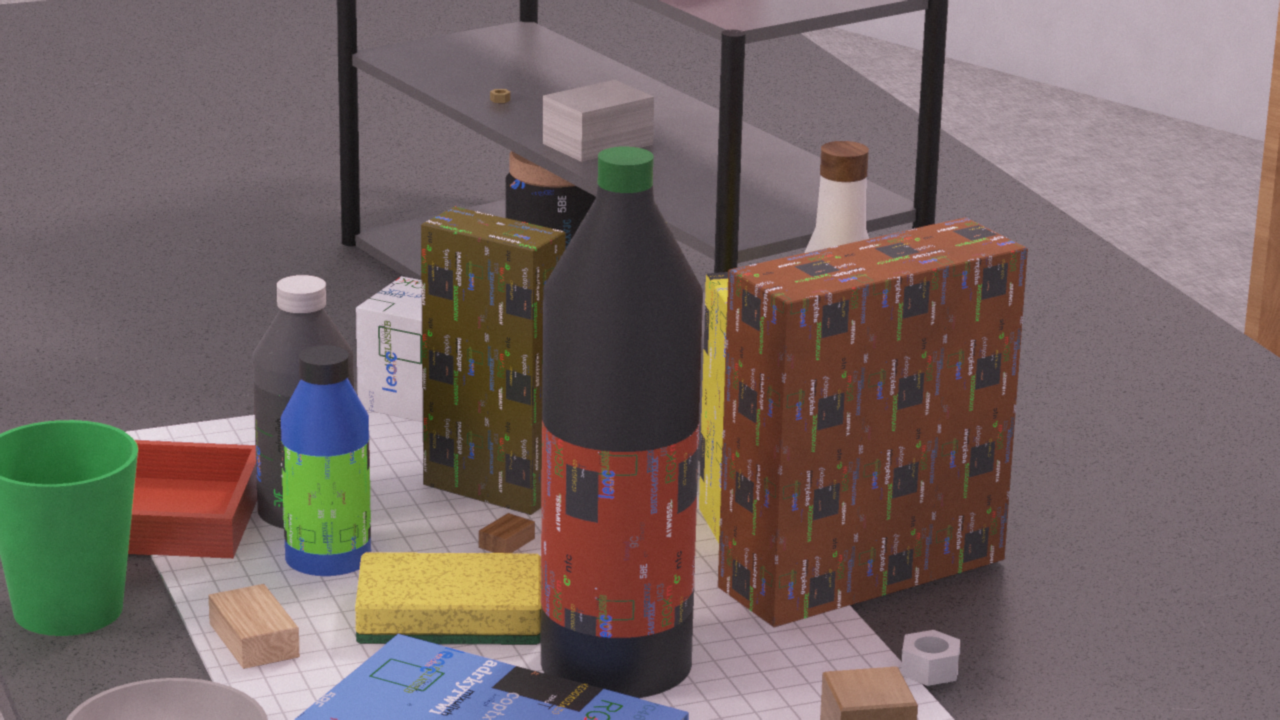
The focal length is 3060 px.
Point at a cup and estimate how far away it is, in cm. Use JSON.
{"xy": [66, 523], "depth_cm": 175.7}
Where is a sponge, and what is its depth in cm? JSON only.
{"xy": [449, 598], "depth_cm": 178.8}
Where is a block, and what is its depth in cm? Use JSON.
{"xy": [507, 534], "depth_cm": 189.7}
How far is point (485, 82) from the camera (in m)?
2.259
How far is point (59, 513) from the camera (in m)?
1.753
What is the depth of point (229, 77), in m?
2.762
